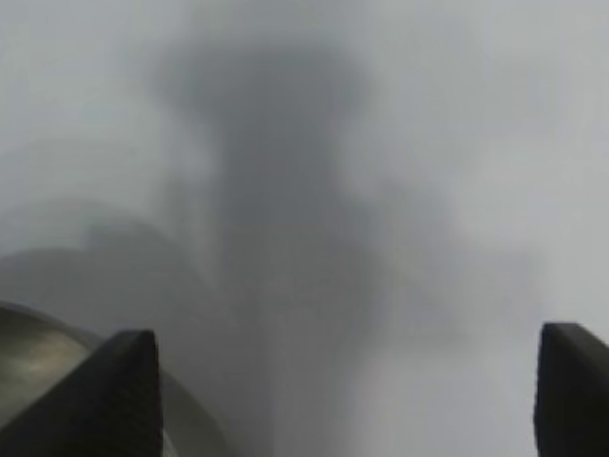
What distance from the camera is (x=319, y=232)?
1.136 ft

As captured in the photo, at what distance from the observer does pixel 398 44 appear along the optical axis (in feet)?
1.14

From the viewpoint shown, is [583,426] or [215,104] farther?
[215,104]

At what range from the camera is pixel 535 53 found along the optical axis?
32.7 centimetres

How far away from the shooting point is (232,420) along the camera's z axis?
346 mm

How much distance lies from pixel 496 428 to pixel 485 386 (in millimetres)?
16

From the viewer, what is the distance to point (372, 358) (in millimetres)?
330

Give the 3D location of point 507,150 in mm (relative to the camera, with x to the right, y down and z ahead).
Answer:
(84, -32, 325)

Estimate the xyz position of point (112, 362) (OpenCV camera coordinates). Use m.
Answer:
(-0.025, 0.018, 0.107)

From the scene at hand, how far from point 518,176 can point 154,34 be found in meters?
0.19

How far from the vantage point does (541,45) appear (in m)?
0.33

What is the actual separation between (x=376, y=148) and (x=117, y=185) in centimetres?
12.7

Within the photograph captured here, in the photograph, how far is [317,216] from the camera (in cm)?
34.8

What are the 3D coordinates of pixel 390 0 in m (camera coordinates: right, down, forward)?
(0.039, -0.103, 0.353)

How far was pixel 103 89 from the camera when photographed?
393mm

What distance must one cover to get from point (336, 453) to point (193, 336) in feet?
0.27

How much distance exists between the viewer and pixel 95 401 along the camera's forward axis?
0.319ft

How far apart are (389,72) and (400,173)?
47mm

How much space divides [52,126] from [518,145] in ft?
0.74

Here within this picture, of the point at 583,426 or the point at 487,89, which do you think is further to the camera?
the point at 487,89
